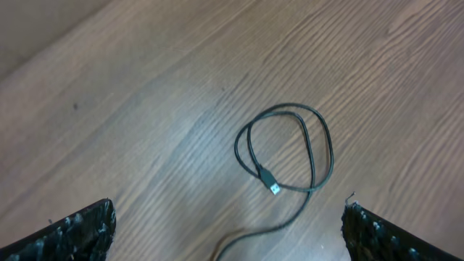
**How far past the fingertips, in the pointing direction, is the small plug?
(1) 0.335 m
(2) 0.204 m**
2

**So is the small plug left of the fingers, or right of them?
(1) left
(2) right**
2

